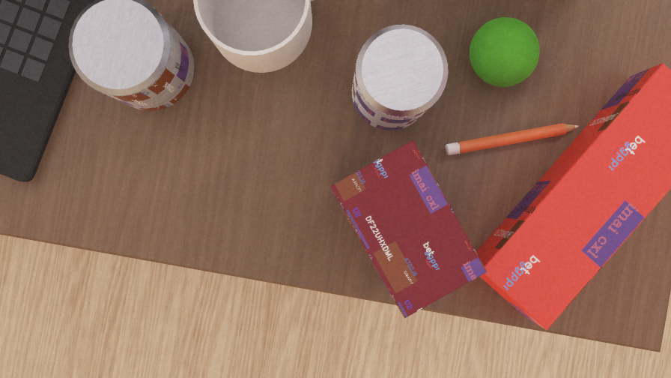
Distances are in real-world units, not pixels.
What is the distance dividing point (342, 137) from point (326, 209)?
63 mm

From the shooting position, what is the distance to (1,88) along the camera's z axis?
2.225 feet

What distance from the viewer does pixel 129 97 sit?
599 millimetres

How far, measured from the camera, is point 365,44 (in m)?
0.572

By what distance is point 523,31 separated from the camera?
0.640 meters

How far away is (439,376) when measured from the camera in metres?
1.360

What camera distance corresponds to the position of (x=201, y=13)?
0.617m

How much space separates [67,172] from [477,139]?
352 mm

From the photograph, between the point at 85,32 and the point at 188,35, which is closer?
the point at 85,32

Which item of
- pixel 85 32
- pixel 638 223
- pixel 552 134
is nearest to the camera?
pixel 85 32

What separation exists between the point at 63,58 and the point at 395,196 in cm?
33.0

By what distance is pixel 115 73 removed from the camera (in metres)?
0.580

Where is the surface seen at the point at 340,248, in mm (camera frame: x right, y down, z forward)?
(4, 51, 690)

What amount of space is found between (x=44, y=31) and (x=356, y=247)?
1.054 ft

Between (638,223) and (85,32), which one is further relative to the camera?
(638,223)

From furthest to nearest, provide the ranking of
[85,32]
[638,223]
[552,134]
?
[552,134] → [638,223] → [85,32]

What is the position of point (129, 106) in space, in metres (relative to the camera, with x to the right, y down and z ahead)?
(-0.177, -0.070, 0.690)

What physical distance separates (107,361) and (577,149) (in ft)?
3.181

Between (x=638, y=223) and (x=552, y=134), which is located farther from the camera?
(x=552, y=134)

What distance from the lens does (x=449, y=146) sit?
68.2 centimetres

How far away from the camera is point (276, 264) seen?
689mm

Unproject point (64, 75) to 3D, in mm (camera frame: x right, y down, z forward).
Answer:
(-229, -96, 678)

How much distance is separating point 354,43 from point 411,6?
0.193ft
